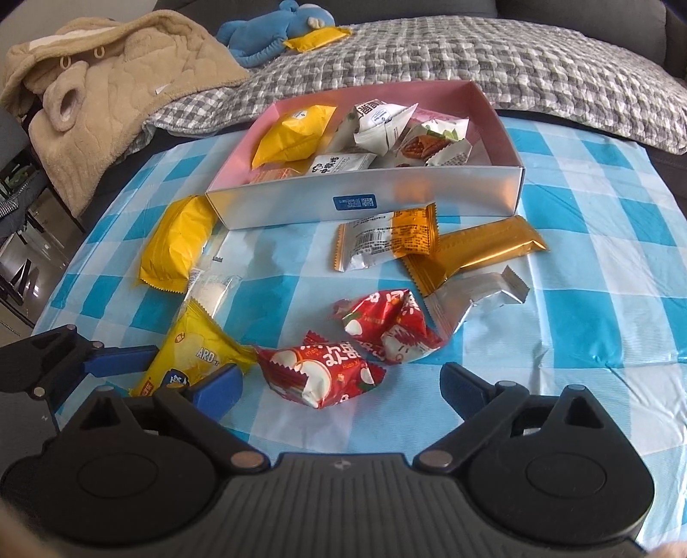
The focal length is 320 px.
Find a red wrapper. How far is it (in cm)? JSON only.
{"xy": [318, 374], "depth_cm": 13.9}
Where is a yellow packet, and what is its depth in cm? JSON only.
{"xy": [180, 237], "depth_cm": 24.3}
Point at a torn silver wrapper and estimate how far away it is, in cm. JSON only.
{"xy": [461, 297], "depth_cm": 16.7}
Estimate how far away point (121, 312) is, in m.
0.260
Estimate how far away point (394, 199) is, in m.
0.225
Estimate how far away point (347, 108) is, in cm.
34.4
